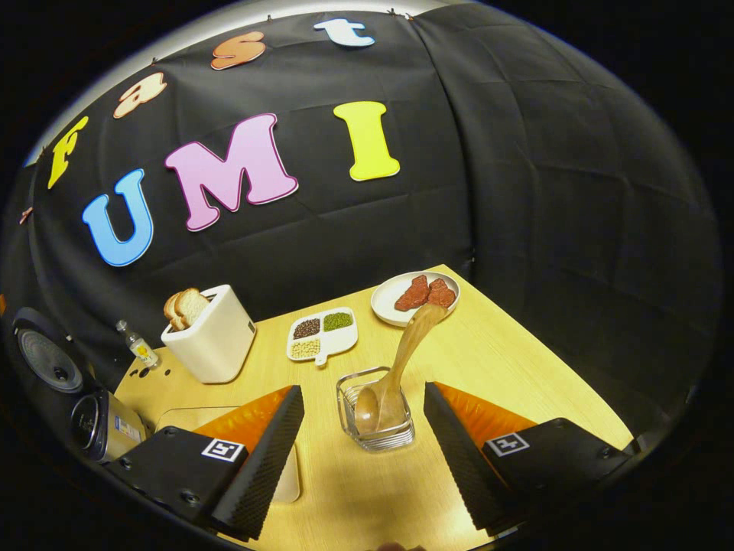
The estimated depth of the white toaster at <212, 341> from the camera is 410 mm.
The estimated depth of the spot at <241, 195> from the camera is 613 mm.
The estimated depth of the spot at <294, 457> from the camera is 237 mm.
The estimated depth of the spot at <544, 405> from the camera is 229 mm.
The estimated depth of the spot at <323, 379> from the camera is 399 mm.
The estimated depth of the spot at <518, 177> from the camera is 639 mm.
